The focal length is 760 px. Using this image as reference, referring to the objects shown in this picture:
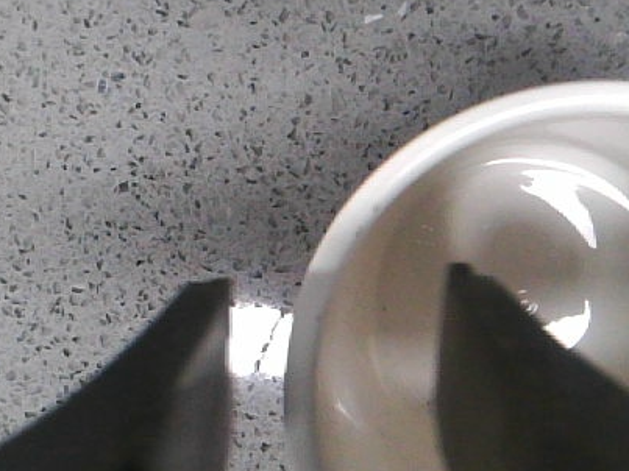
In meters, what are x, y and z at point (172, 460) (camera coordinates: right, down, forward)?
(-0.016, 0.025, 0.090)

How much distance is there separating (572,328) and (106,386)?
134 millimetres

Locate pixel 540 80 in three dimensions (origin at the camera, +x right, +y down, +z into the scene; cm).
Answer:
(5.8, -4.0, 19.2)

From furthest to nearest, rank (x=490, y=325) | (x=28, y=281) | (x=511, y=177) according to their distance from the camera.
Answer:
1. (x=28, y=281)
2. (x=511, y=177)
3. (x=490, y=325)

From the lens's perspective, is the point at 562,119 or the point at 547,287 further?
the point at 547,287

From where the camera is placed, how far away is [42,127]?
8.28 inches

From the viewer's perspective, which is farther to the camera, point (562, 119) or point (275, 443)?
point (275, 443)

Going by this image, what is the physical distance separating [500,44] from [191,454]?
13.7cm

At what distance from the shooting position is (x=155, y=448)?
8.3 centimetres

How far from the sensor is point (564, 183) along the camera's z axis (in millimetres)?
188

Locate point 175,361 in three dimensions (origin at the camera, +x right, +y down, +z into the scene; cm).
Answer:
(-1.7, 1.5, 9.5)

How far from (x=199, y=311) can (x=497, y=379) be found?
41 millimetres

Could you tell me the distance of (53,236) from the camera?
213 millimetres

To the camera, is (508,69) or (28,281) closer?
(508,69)

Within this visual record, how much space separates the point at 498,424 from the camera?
9.9 cm

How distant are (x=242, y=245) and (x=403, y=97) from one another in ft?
0.190

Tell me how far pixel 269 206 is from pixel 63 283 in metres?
0.061

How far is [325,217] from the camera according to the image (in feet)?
0.664

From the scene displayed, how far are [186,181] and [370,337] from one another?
0.209 ft

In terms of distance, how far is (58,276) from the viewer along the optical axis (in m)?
0.214

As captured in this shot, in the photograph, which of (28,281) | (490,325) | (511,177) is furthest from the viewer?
(28,281)

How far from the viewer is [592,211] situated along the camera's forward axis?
0.188 meters

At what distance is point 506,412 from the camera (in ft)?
0.317
